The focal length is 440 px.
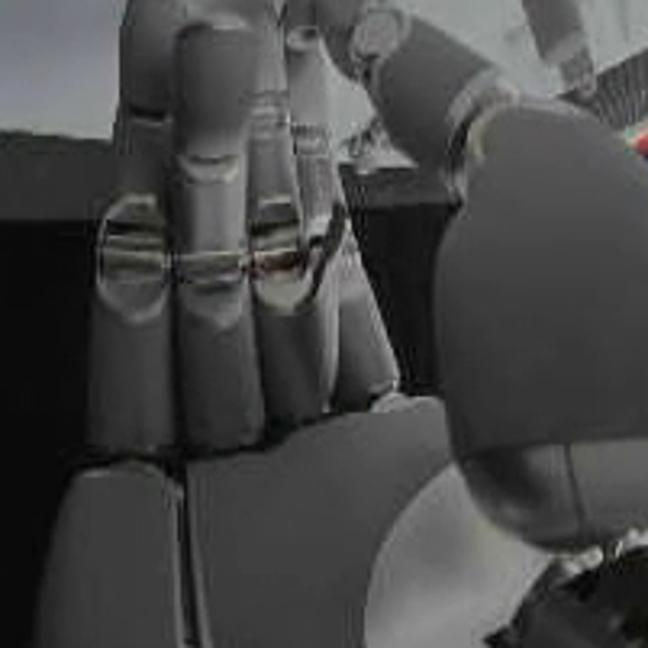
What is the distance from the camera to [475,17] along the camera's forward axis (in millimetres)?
153

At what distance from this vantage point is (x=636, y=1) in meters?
0.161

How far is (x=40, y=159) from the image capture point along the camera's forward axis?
203 mm

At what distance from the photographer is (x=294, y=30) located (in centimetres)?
10.5

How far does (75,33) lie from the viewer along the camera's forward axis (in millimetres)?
111

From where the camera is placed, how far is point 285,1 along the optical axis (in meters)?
0.107

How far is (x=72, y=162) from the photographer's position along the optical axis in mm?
218
